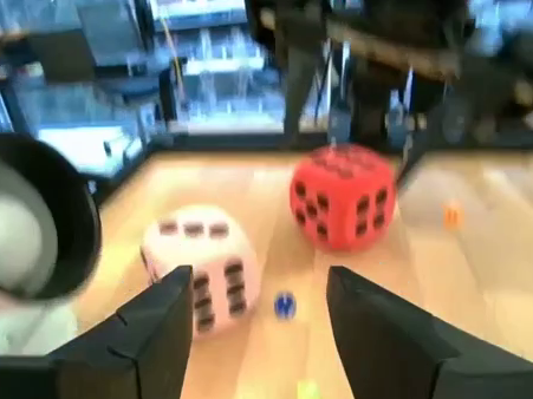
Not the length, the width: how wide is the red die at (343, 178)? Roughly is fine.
4 inches
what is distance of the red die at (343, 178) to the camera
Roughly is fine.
14 inches
